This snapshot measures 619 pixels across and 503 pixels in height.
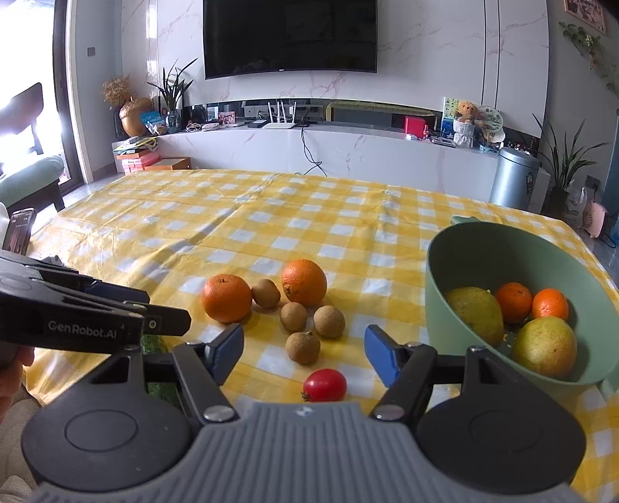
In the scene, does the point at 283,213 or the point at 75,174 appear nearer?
the point at 283,213

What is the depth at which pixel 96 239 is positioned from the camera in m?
0.398

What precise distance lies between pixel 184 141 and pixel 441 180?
1.804 metres

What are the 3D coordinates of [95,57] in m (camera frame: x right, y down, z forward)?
(-1.955, -1.889, 1.642)

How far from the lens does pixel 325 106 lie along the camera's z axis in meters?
1.777

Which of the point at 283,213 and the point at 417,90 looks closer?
the point at 283,213

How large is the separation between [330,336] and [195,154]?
207.2cm

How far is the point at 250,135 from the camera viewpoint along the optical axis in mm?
1755

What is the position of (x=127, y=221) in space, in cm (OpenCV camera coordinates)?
(-31.7, -6.9, 44.4)

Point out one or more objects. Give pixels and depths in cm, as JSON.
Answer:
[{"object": "red cherry tomato", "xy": [324, 384], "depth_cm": 18.5}, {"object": "green bowl", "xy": [503, 248], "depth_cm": 25.4}]

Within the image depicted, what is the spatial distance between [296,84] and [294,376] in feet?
6.502

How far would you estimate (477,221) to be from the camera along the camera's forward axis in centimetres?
24.9

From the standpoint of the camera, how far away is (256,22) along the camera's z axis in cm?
142.3

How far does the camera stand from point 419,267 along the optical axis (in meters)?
0.327

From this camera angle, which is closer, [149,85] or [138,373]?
[138,373]

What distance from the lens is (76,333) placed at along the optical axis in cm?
9.0

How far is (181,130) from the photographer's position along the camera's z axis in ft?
6.597

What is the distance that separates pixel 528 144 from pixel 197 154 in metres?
2.377
